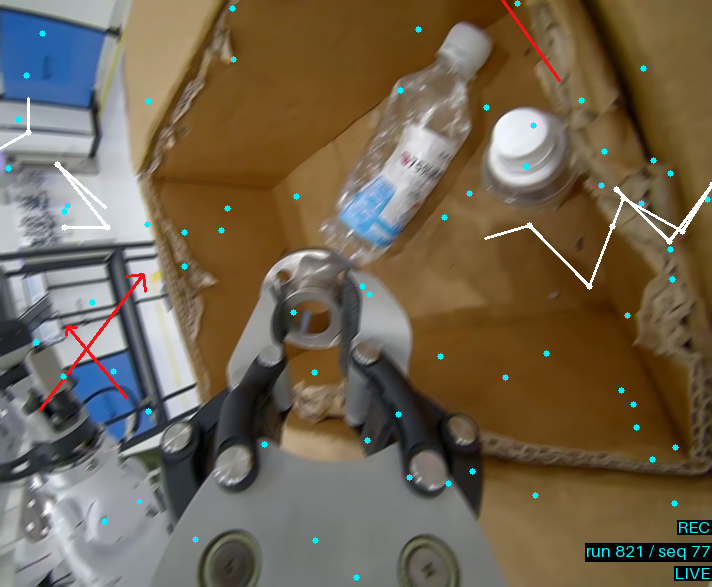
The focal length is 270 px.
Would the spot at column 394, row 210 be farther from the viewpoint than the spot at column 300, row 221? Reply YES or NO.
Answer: NO
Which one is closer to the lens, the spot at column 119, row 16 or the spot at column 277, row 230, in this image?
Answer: The spot at column 277, row 230
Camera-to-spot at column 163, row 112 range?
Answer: 19.2 centimetres
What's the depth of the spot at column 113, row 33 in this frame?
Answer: 246.0 centimetres
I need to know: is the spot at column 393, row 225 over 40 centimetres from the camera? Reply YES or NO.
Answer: NO
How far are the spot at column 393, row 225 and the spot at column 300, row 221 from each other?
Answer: 15.1 centimetres
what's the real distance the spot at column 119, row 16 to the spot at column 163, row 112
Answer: 384.3 centimetres
